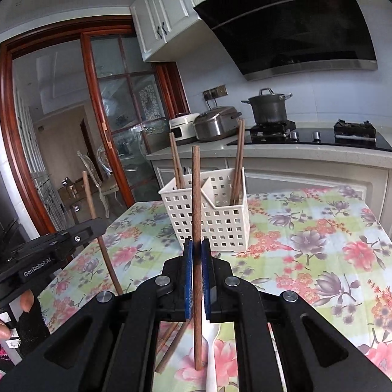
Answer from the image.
Query: How much more distant from the viewpoint is the table @ (x=329, y=241) than the white spoon @ (x=212, y=355)?
Result: About 119 millimetres
Query: Report the depth value at the spot at pixel (x=68, y=181).
Result: About 4723 millimetres
Query: What's the distance to the spot at pixel (x=335, y=87) from the camera position?
Result: About 724 millimetres
Query: distance from camera to the spot at pixel (x=350, y=215)?
Result: About 330 millimetres
Query: How do the spot at pixel (x=290, y=176) and the spot at pixel (x=179, y=130) compare, which is closer to the camera?
Result: The spot at pixel (x=290, y=176)
Query: If I drew a straight line from the spot at pixel (x=78, y=76) to the spot at pixel (x=350, y=215), how long would it be?
Result: About 4646 millimetres
Query: In this picture, how far from the camera is the spot at pixel (x=78, y=76)?
Result: About 2797 millimetres
Query: How far into the scene is the spot at pixel (x=146, y=79), counting from the camera?
Result: About 1477 millimetres
